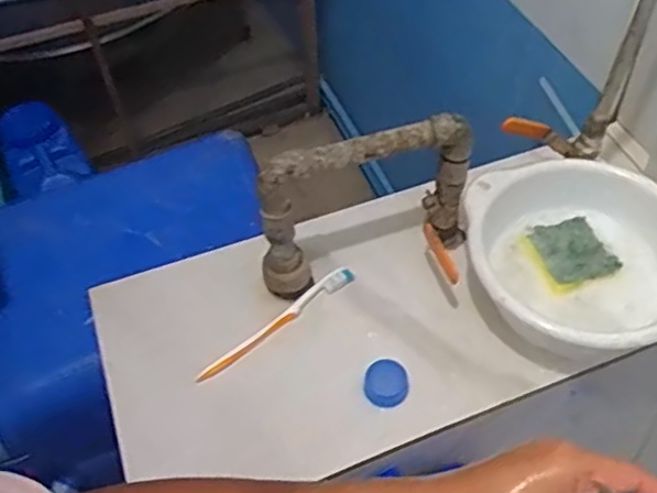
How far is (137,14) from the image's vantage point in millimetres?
1577

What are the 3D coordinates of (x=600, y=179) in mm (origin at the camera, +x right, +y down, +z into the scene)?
(266, -65, 668)

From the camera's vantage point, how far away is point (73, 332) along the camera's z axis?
797 mm

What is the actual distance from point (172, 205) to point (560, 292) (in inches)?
19.62

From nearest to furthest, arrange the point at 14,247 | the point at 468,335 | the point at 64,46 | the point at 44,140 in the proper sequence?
the point at 468,335 → the point at 14,247 → the point at 44,140 → the point at 64,46

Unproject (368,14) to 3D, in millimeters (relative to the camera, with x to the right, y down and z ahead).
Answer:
(94, -550, 1650)

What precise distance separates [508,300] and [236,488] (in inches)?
11.03

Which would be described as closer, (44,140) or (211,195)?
(211,195)

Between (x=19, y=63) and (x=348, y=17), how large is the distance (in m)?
0.763

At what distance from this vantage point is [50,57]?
157.9 cm

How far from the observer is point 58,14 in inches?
59.14

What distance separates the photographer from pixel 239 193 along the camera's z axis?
891 millimetres

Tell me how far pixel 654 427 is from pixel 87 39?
54.69 inches

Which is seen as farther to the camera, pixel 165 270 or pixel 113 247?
pixel 113 247

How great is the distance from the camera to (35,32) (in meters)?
1.514

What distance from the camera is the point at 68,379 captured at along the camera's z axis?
753mm

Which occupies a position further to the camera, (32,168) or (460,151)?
(32,168)

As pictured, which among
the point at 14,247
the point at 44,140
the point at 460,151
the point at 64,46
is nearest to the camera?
the point at 460,151

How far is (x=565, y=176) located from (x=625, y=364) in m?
0.187

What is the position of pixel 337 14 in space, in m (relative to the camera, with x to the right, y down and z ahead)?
(0.023, -0.587, 1.767)

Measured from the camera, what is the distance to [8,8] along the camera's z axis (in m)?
1.472

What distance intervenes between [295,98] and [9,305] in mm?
1272

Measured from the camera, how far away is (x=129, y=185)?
0.917m
